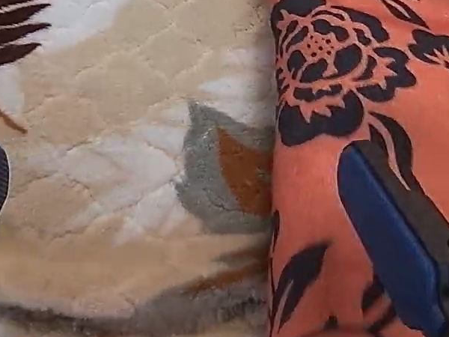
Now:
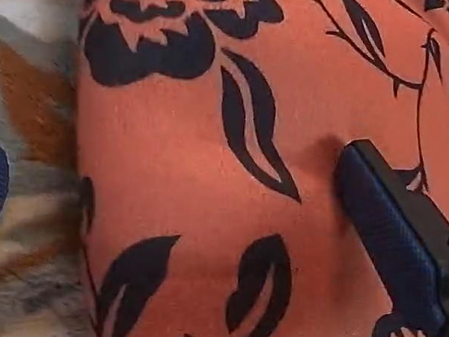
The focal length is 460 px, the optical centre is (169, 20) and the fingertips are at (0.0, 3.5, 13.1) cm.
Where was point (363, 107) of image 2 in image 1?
out of view
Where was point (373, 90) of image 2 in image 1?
out of view
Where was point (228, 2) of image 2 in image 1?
[373, 79]
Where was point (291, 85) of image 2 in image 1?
[423, 132]
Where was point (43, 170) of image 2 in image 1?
[249, 218]
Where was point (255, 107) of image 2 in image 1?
[396, 149]
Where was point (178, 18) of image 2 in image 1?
[338, 95]
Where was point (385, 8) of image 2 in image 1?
out of view
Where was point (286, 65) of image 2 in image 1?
[419, 117]
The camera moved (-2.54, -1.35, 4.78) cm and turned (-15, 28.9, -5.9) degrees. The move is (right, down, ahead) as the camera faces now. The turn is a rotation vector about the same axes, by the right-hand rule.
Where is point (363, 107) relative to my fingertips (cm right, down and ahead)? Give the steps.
Match in image 1: out of view, so can't triangulate
Estimated depth ≈ 11.6 cm
Right of the camera ≈ 5.3 cm
Down from the camera ≈ 2.4 cm
From the fingertips = (right, down, depth) − fingertips = (5.3, 2.4, 11.6) − (0.0, 3.5, 13.1) = (5.3, -1.1, -1.5) cm
Would closing now pinch that exact spot? no
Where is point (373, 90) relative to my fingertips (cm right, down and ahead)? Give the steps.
Match in image 1: out of view, so can't triangulate
Estimated depth ≈ 12.1 cm
Right of the camera ≈ 5.8 cm
Down from the camera ≈ 2.0 cm
From the fingertips = (right, down, depth) − fingertips = (5.8, 2.0, 12.1) − (0.0, 3.5, 13.1) = (5.8, -1.5, -1.0) cm
Would closing now pinch that exact spot? no
